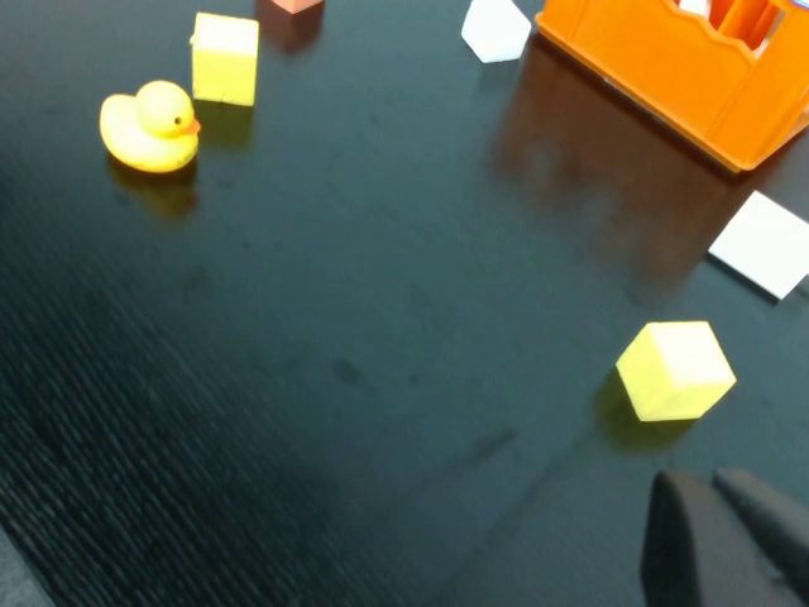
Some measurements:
**Question:** I want to know how far the yellow rubber duck at pixel (149, 124) is from the yellow cube at pixel (673, 367).
Options: 41.5 cm | 28.5 cm | 19.6 cm | 60.4 cm
**Answer:** 28.5 cm

**Question:** Tell me how wide the yellow cube is.
Options: 5.0 cm | 9.7 cm | 18.9 cm | 2.5 cm
**Answer:** 5.0 cm

**Question:** How wide is the yellow rubber duck, for grasping purposes?
Options: 4.8 cm | 10.1 cm | 7.0 cm
**Answer:** 4.8 cm

